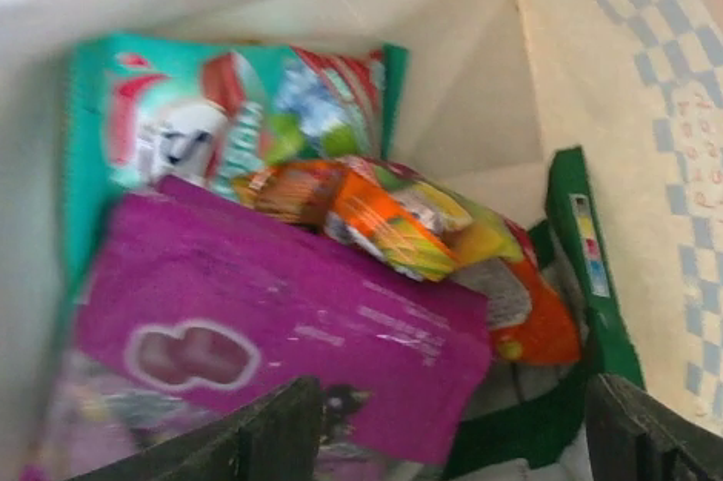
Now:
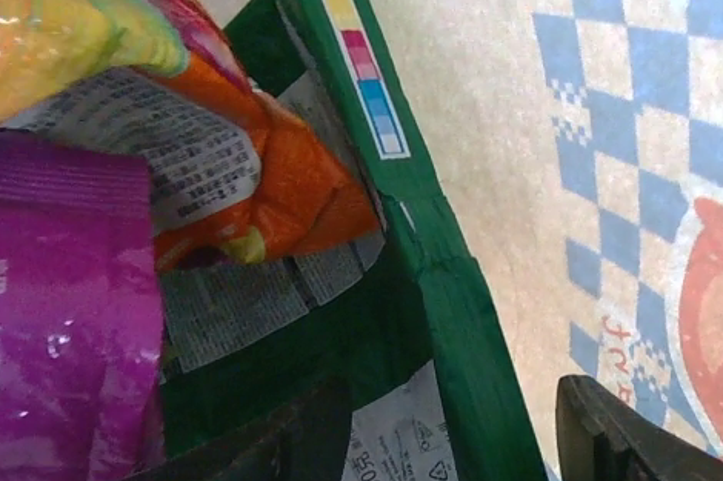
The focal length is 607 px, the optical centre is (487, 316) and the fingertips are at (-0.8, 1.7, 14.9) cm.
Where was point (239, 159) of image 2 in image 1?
[521, 304]
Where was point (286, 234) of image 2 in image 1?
[533, 346]
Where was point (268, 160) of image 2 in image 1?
[534, 306]
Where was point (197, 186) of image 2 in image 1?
[497, 313]
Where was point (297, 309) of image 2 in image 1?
[512, 401]
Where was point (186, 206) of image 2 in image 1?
[489, 322]
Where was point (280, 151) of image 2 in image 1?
[541, 303]
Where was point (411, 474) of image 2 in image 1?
out of view
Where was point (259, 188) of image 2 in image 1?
[527, 319]
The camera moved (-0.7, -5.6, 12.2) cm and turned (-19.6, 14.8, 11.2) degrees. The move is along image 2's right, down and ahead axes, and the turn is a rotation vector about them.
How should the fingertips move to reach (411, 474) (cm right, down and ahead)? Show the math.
In image 1: out of view, so can't triangulate
Estimated depth ≈ 20.3 cm
Right of the camera = (x - centre x) × depth / focal length = (411 - 487) × 20.3 / 607 = -2.5 cm
Down from the camera = (y - centre y) × depth / focal length = (474 - 316) × 20.3 / 607 = 5.3 cm
From the fingertips = (right, down, depth) - fingertips = (-2.5, 5.3, 20.3) - (-0.8, 1.7, 14.9) = (-1.7, 3.6, 5.4) cm
Between the fingers? no
